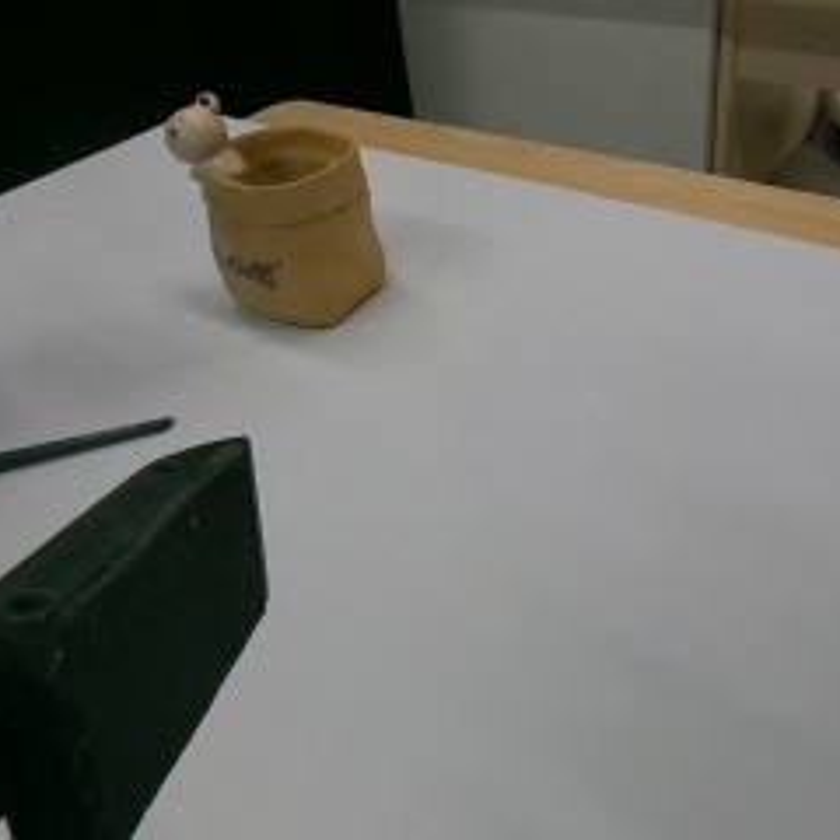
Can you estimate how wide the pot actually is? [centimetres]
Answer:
7.6
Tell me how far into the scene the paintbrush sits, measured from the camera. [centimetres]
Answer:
32.1
